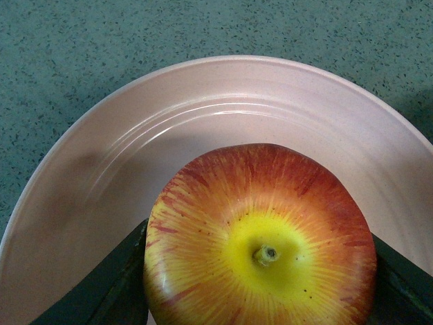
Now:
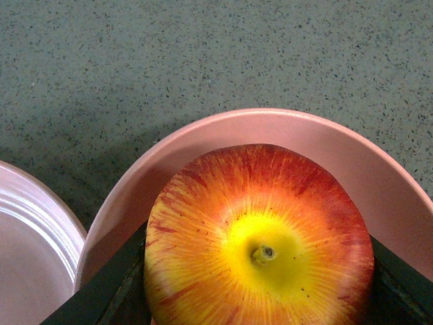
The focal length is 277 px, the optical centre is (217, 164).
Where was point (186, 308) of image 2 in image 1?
moved
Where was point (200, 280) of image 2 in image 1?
moved
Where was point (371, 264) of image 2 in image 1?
on the gripper
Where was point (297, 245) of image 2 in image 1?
moved
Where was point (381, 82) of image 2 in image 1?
out of view
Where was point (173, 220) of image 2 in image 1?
moved
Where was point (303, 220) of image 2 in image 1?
moved
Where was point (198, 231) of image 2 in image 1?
moved
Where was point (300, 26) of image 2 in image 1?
out of view
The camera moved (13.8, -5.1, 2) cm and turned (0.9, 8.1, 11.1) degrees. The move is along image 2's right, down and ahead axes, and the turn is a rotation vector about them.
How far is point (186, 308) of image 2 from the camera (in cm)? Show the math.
Match in image 1: it moved, so can't triangulate
Depth by eye: about 6.5 cm
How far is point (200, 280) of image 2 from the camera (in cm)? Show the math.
Match in image 1: it moved, so can't triangulate
Depth by eye: about 6.7 cm
